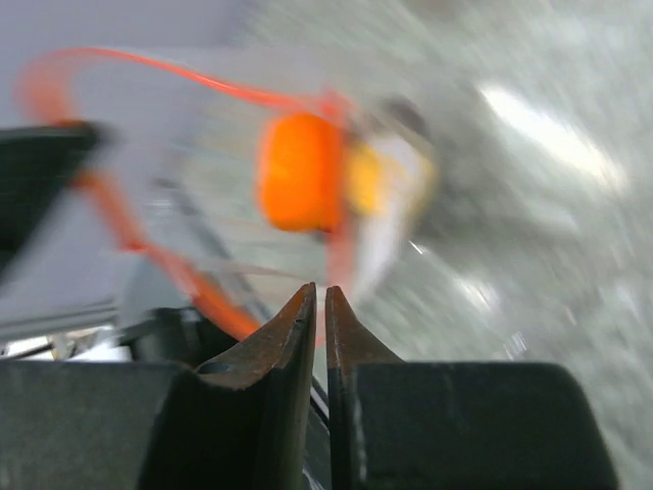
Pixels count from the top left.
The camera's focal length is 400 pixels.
In this picture, how far from the camera is point [21, 312]?
[A] 40.2 centimeters
[B] 67.4 centimeters
[C] 189.7 centimeters
[D] 113.1 centimeters
B

Find the depth of point [602, 172].
[A] 55.3 centimeters
[B] 30.0 centimeters
[C] 187.7 centimeters
[D] 101.9 centimeters
B

Figure out whether point [244, 212] or point [440, 195] is nearer the camera.
[A] point [440, 195]
[B] point [244, 212]
A

Tell me if point [463, 227] is beyond 20 centimeters from the camera.
[A] No
[B] Yes
B

Tell me the distance from the viewpoint to point [597, 166].
[A] 30.2 centimeters
[B] 50.0 centimeters
A

Depth to point [316, 242], please.
[A] 47.2 centimeters
[B] 82.6 centimeters
A

How far is point [463, 227] away from point [602, 172]?
[A] 11.4 centimeters
[B] 5.6 centimeters
A

What is the distance between point [597, 166] and point [316, 242], measured point to point?
[A] 15.8 centimeters
[B] 28.4 centimeters
B

